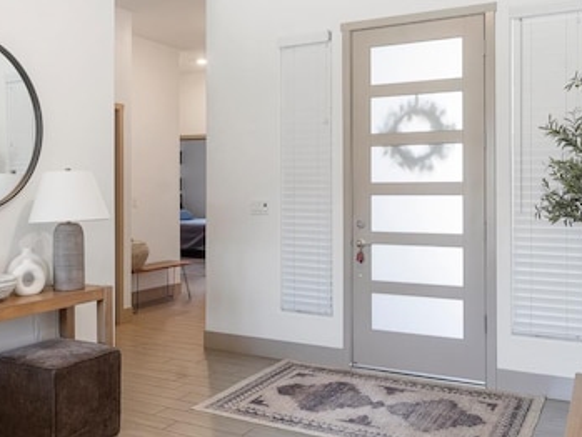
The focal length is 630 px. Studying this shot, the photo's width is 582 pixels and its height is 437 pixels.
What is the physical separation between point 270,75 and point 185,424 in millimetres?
2635

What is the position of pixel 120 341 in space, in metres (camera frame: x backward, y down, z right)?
(-5.41, 1.05, -1.47)

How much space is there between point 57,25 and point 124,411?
90.1 inches

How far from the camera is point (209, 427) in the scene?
11.5 feet

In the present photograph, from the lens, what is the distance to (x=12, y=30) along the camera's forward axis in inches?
129

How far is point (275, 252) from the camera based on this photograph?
16.0 ft

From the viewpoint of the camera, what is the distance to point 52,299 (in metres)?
3.14

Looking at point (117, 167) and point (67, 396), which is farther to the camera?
point (117, 167)

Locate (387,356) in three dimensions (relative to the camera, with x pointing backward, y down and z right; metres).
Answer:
(-4.52, 0.96, 0.67)

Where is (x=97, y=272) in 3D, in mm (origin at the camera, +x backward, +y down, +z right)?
(-3910, 339, -1220)

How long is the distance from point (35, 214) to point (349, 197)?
7.29 feet

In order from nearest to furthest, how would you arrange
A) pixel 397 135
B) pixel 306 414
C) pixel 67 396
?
1. pixel 67 396
2. pixel 306 414
3. pixel 397 135

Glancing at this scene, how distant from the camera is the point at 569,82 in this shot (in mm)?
3881

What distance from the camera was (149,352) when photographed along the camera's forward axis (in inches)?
198

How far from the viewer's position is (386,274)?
451 centimetres

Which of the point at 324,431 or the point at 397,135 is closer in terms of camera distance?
the point at 324,431

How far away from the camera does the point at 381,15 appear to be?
442cm

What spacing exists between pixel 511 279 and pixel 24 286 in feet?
9.58

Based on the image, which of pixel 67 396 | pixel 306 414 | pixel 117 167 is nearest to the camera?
pixel 67 396

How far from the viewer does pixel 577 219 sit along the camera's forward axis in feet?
11.4

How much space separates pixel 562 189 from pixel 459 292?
94 cm

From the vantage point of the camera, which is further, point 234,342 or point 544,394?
point 234,342

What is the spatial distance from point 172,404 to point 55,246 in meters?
1.23
